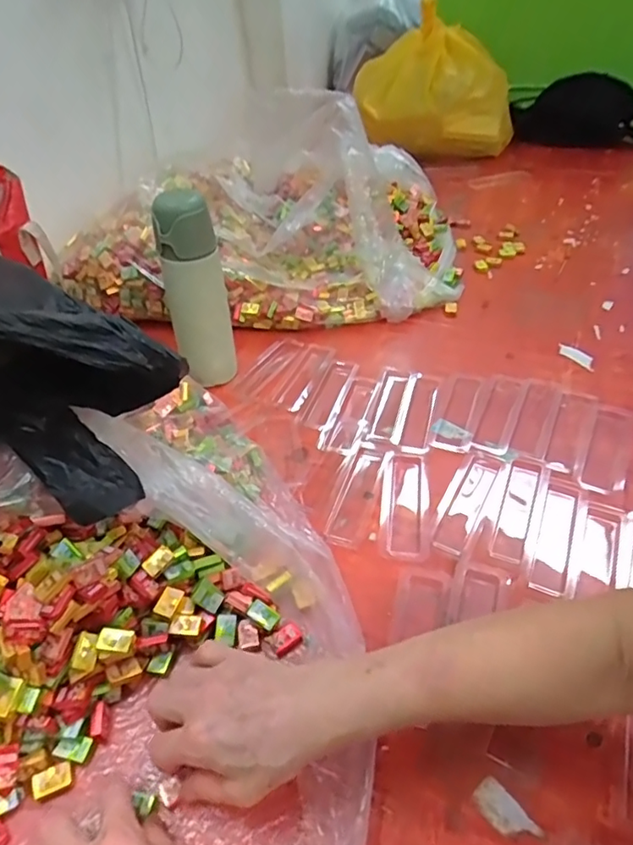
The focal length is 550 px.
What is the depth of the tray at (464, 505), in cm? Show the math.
Edge pixels: (487, 455), (439, 550)
Physical span ~ 10.6 cm
Apparent span = sqrt((487 - 439)**2 + (550 - 455)**2) = 106 px
Distance = focal length * physical span / apparent span = 550 * 10.6 / 106 = 55.0 cm
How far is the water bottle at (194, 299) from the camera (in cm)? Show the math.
Edge pixels: (174, 189), (214, 386)
Physical span ~ 24.2 cm
Apparent span = sqrt((214 - 174)**2 + (386 - 189)**2) = 201 px
Distance = focal length * physical span / apparent span = 550 * 24.2 / 201 = 66.2 cm
